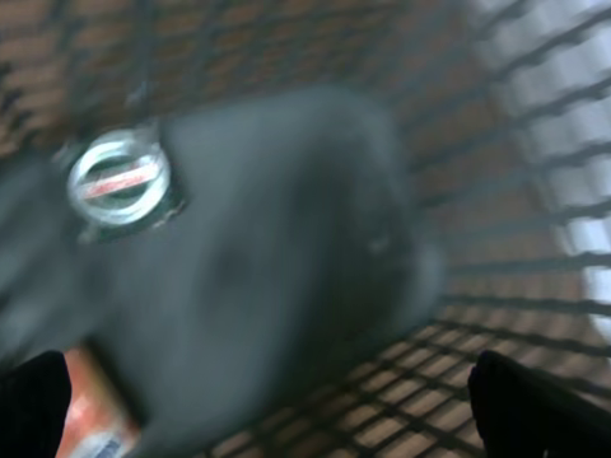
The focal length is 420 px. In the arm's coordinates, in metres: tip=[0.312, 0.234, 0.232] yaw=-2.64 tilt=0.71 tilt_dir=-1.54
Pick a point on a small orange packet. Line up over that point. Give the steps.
Small orange packet: at (101, 431)
Spot straight below the gripper: (154, 321)
Offset right in the picture: about -0.031 m
Offset up in the picture: about -0.069 m
Picture right, in the arm's axes = (cos(yaw), sin(yaw)) = (cos(-2.64), sin(-2.64)) = (-0.877, -0.481)
Picture up, in the arm's axes = (-sin(yaw), cos(yaw)) = (0.481, -0.877)
Move = offset right * picture right + offset up * picture up = -0.031 * (-0.877, -0.481) + (-0.069) * (0.481, -0.877) = (-0.006, 0.075) m
New position = tip + move = (0.312, 0.234) + (-0.006, 0.075) = (0.306, 0.309) m
Distance to move = sqrt((-0.006)^2 + 0.075^2) = 0.075 m
Already lined up (within 0.02 m)? 0.075 >= 0.02, so no
